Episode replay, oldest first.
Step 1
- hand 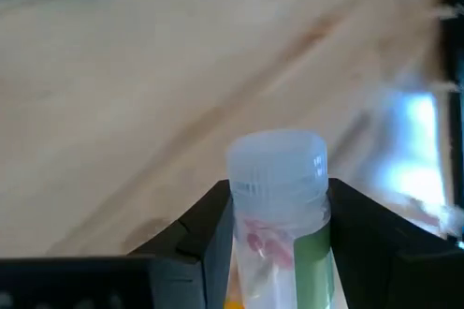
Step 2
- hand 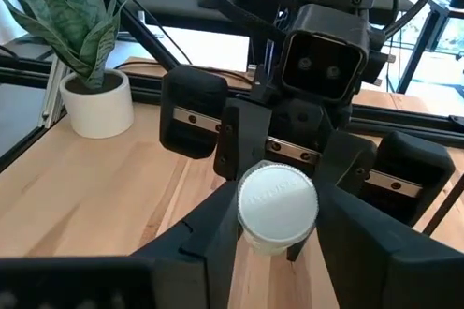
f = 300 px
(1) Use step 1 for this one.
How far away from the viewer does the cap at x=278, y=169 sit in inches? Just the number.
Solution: 3.2
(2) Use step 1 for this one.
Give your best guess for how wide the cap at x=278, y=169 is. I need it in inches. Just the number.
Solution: 1.1
